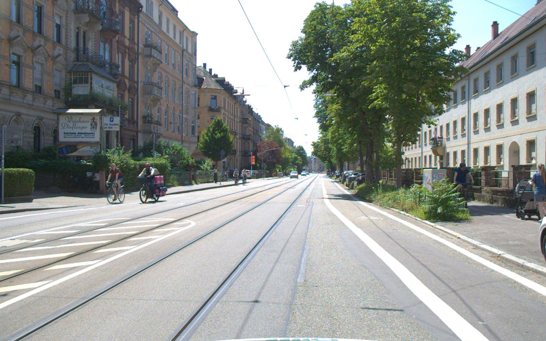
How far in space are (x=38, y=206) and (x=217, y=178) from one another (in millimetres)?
32898

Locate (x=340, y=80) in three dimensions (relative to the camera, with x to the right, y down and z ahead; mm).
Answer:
(3888, -5071, 28141)

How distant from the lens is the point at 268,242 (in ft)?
31.5

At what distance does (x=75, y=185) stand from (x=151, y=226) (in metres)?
16.5

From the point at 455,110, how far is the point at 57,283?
4624 cm

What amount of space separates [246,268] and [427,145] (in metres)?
55.6

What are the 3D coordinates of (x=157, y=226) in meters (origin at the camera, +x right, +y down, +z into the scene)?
(-3.20, 1.51, 12.30)

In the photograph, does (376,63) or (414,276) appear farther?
(376,63)

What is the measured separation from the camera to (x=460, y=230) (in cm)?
1168

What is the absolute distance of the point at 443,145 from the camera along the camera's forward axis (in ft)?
166

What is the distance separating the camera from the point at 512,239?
394 inches

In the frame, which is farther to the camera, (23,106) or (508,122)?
(508,122)

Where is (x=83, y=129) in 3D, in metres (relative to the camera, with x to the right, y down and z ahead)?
(-11.24, -2.13, 26.65)

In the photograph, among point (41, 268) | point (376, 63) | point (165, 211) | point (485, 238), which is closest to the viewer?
point (41, 268)

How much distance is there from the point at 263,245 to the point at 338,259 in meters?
1.92

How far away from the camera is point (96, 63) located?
3762cm

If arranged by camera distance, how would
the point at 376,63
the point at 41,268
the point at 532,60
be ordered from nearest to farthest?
the point at 41,268 → the point at 376,63 → the point at 532,60

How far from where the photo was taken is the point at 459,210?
1485cm

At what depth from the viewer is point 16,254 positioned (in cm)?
819

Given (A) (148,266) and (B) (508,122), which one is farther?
(B) (508,122)

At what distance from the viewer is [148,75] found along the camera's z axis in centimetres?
4893

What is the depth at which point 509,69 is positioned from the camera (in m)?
33.5

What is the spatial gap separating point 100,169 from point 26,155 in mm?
5372
